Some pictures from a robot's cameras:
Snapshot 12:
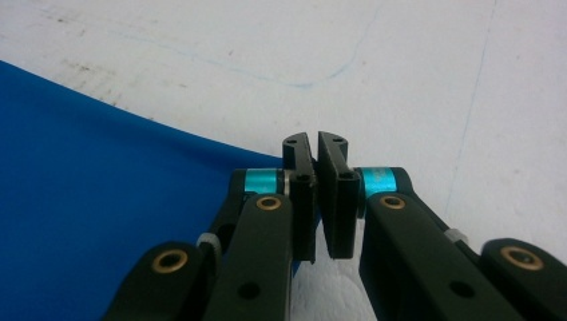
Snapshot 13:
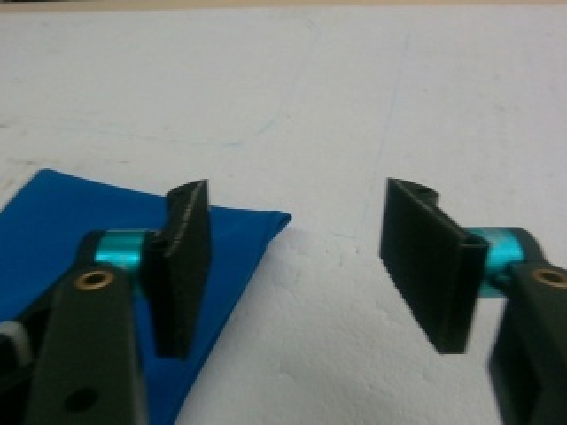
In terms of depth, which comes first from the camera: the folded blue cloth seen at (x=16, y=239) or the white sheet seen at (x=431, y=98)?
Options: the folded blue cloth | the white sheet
the folded blue cloth

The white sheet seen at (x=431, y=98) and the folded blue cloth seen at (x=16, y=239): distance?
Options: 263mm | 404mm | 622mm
263mm

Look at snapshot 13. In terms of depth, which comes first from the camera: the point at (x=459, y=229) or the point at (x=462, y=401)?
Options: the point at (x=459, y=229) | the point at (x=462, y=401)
the point at (x=459, y=229)

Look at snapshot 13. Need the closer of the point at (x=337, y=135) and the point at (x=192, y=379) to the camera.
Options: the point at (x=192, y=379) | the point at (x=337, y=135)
the point at (x=192, y=379)

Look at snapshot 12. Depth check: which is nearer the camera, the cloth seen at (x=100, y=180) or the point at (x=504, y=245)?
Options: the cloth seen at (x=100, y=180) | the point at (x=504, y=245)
the point at (x=504, y=245)

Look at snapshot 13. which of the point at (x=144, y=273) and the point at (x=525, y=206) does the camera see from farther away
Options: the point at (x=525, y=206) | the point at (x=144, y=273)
the point at (x=525, y=206)

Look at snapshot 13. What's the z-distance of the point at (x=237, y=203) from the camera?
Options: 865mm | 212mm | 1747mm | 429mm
212mm

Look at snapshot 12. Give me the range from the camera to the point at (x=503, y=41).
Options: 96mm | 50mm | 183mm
183mm

